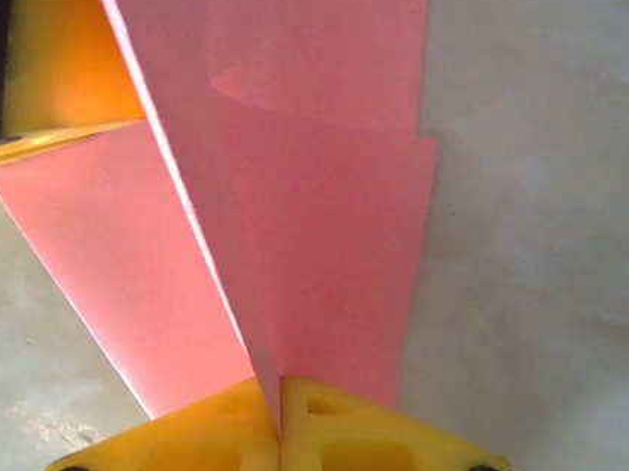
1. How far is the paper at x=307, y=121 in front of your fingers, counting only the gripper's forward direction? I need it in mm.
30 mm more.
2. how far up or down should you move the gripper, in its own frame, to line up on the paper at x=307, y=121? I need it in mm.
A correction of 38 mm up.
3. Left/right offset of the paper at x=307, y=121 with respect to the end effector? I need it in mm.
5 mm to the right, more or less.
